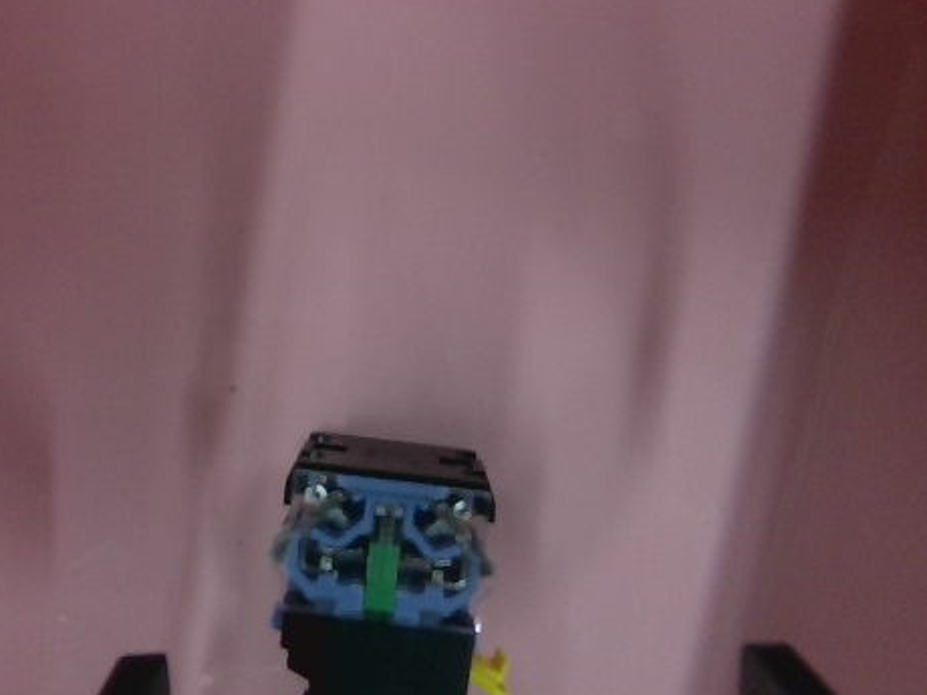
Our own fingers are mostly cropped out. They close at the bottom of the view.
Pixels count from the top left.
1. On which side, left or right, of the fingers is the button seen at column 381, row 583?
left
